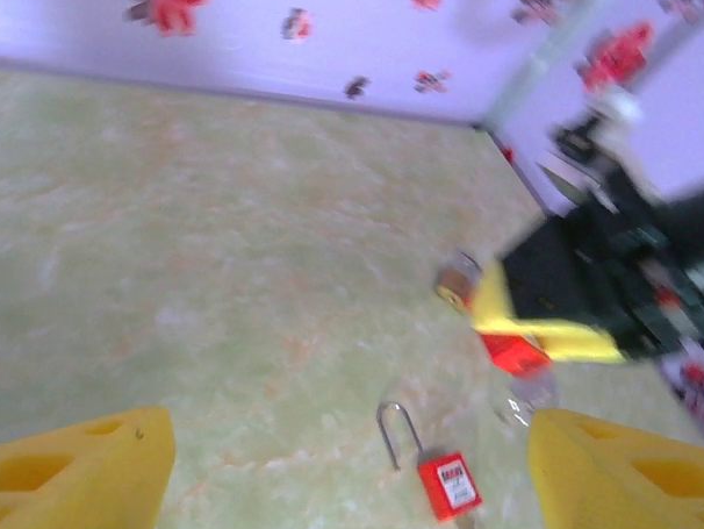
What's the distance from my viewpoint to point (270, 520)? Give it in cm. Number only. 32.8
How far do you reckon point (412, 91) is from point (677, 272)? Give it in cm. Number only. 64.8
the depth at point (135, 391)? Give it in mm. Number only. 339
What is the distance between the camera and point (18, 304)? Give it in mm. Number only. 337
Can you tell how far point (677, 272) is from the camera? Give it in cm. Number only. 17.8
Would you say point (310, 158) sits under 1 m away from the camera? Yes.
